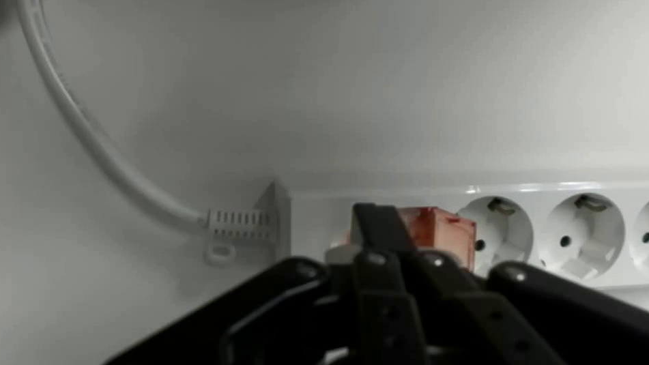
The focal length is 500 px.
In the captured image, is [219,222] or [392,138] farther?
[392,138]

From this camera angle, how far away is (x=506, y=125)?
0.248 m

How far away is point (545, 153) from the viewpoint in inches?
10.01

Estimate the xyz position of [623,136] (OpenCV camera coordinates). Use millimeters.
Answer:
(148, -23, 262)

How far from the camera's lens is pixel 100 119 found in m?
0.208

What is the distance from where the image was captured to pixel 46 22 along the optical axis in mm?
197

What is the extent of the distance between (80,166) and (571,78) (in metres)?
0.232

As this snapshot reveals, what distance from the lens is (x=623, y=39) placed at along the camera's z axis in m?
0.253

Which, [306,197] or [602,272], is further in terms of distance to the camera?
[602,272]

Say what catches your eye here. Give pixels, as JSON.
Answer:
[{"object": "cord", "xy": [74, 115]}]

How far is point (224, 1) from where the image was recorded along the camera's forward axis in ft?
0.691

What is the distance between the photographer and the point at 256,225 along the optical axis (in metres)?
0.213

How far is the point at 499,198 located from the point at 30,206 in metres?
0.200

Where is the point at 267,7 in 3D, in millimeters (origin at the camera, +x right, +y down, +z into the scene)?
(-25, -76, 215)

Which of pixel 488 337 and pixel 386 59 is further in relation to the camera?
pixel 386 59

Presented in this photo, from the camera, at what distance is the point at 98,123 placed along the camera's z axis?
208 mm

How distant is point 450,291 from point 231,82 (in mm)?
142

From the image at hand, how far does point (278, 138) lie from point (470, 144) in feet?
0.304
